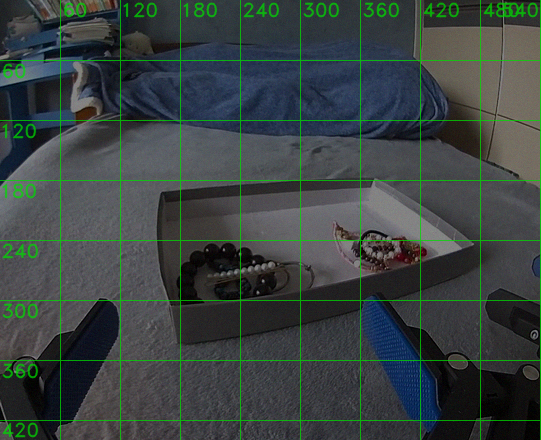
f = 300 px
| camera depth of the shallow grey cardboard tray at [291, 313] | 199 millimeters. |
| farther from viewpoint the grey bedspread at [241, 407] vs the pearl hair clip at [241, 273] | The pearl hair clip. |
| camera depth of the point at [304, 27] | 1579 millimeters. |
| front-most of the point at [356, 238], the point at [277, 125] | The point at [356, 238]. |
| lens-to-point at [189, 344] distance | 186 millimeters. |
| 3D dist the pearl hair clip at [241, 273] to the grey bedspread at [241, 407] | 111 millimeters. |
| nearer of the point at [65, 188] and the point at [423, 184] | The point at [65, 188]. |
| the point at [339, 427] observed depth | 138 millimeters. |
